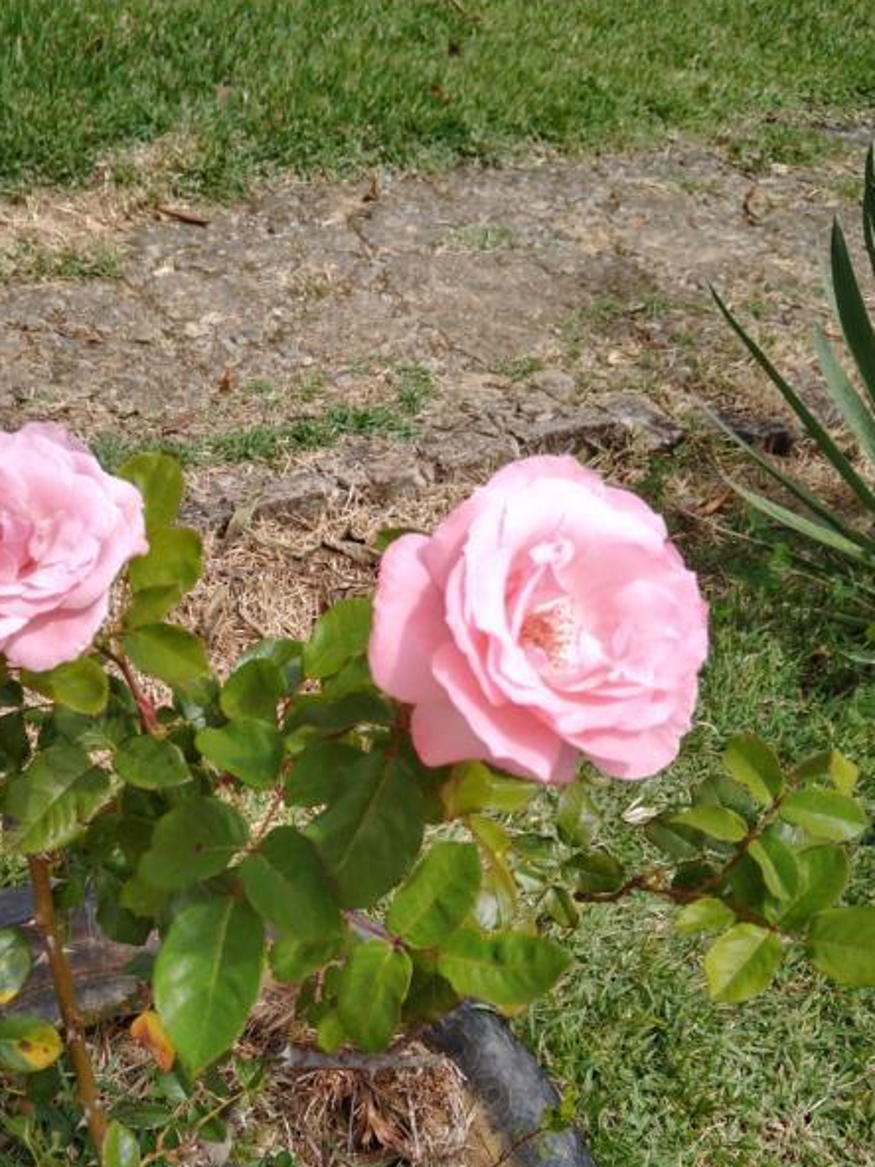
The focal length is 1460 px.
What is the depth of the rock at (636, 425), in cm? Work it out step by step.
Endpoints: (608, 393), (671, 447)
Actual size ≈ 17.8 cm
Apparent size = √((671 − 608)² + (447 − 393)²) = 83 px
Distance = focal length × actual size / apparent size = 1460 × 17.8 / 83 = 313.1 cm
